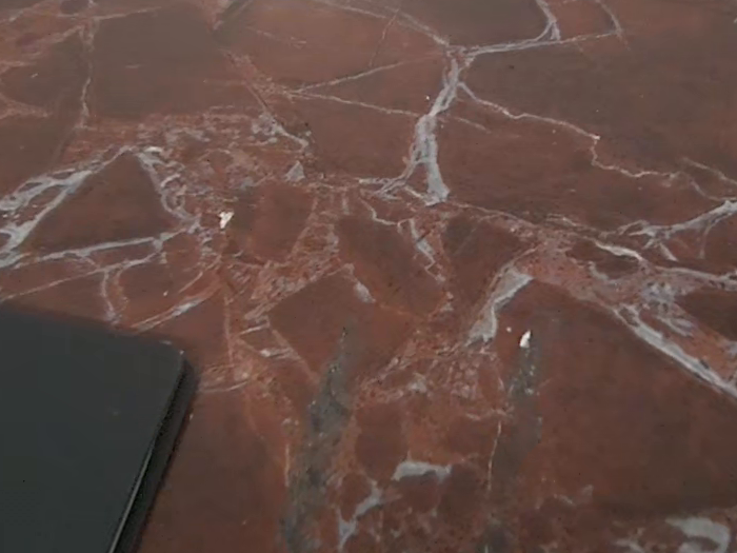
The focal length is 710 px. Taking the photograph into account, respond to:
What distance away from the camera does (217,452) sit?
192 millimetres

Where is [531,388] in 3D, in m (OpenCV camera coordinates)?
(0.046, 0.028, 0.203)

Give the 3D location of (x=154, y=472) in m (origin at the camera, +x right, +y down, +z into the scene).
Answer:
(-0.052, 0.044, 0.186)

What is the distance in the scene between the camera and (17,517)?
0.177 metres

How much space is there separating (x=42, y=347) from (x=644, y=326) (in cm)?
17.3

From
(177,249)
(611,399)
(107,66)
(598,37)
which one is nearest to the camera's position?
(611,399)

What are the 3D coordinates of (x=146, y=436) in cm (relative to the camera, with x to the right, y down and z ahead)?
(-5.5, 3.6, 18.9)

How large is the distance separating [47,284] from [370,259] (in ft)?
0.313

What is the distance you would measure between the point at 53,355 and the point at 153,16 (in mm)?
152

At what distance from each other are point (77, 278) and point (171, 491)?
71 mm

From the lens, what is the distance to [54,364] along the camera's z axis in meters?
0.203

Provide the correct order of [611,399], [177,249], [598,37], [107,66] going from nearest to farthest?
1. [611,399]
2. [177,249]
3. [107,66]
4. [598,37]

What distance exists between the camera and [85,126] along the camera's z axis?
0.844ft

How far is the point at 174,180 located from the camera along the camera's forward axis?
0.799 ft

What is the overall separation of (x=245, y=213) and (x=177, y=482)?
0.083 meters

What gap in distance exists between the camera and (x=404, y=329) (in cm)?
21.3

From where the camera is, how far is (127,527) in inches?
7.00

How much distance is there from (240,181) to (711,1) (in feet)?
0.777

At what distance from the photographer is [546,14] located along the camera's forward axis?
1.004 feet

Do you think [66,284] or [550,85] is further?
[550,85]

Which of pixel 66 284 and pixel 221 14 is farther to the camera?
pixel 221 14

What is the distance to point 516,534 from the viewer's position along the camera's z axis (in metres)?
0.181
